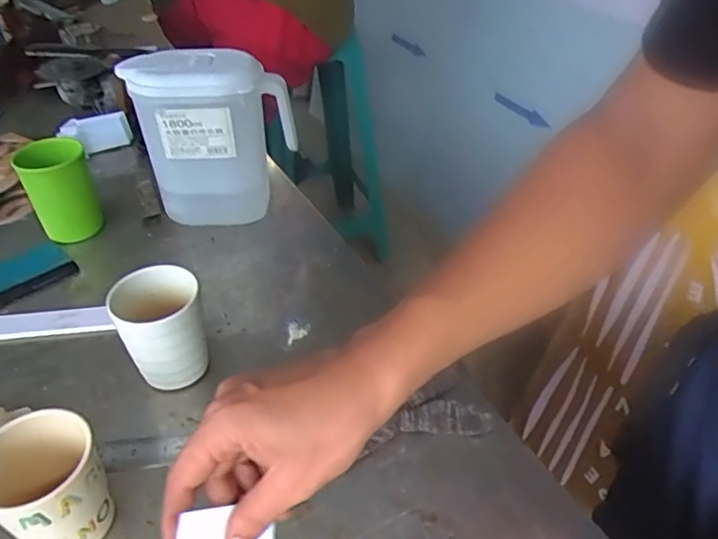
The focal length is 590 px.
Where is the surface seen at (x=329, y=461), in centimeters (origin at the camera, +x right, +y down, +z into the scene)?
(-1.6, 10.0, 30.9)

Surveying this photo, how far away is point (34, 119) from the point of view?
3.840 feet

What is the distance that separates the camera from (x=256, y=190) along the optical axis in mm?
715

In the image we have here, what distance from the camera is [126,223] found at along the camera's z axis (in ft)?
2.514

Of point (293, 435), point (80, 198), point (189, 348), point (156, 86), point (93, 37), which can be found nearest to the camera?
point (293, 435)

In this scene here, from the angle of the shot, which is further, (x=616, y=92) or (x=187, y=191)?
(x=187, y=191)

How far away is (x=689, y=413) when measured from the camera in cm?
52.1

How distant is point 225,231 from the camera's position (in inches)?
29.30

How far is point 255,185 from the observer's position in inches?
28.02

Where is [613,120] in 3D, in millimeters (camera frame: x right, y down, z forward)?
(153, -90, 356)

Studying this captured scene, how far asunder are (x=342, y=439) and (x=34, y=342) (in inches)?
16.77

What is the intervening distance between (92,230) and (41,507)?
1.446ft

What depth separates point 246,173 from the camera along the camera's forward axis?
0.701m

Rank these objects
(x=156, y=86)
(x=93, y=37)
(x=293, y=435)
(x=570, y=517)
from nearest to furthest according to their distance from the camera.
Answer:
(x=293, y=435)
(x=570, y=517)
(x=156, y=86)
(x=93, y=37)

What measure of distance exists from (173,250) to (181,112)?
17.1 cm

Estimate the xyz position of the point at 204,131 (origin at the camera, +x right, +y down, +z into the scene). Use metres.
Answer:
(-0.171, -0.153, 0.659)

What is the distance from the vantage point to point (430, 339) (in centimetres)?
32.7

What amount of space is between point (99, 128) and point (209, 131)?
0.370m

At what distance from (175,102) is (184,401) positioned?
32.1cm

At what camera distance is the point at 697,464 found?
51.9 cm

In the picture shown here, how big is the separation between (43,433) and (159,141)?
14.36 inches

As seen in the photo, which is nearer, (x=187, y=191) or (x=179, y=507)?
(x=179, y=507)

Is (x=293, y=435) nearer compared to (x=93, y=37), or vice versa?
(x=293, y=435)
